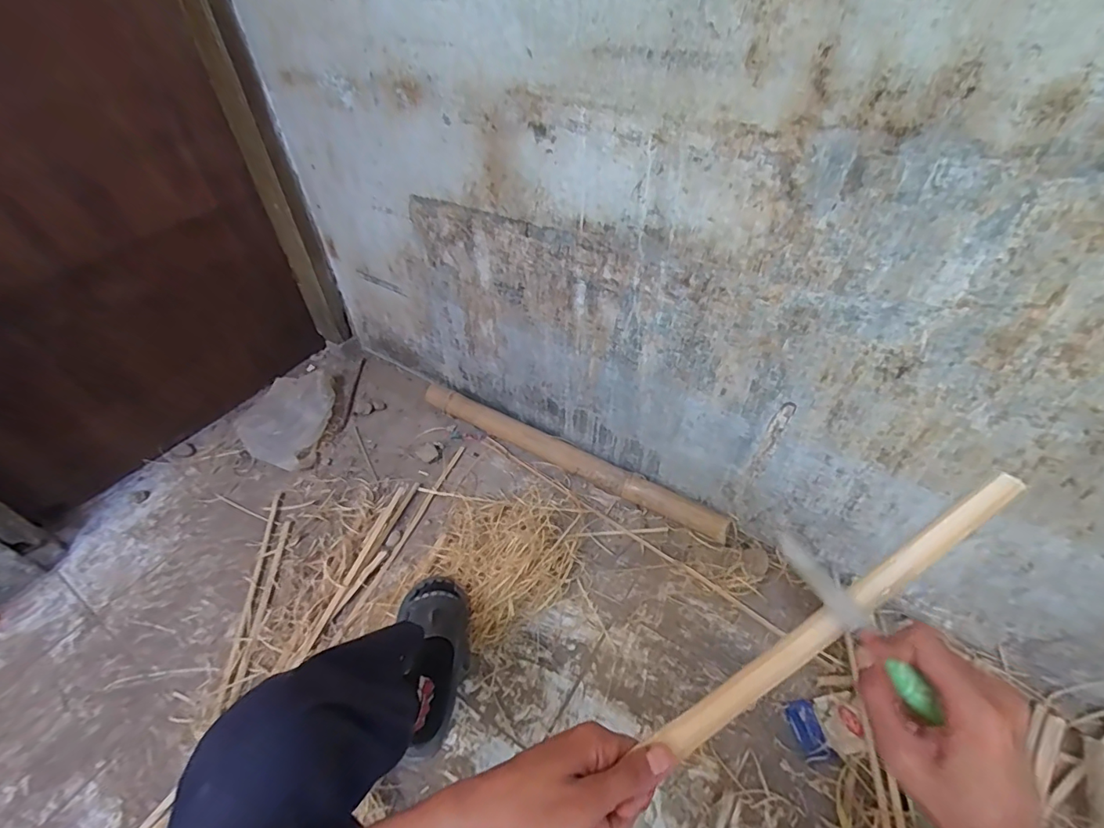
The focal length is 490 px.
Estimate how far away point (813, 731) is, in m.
0.830
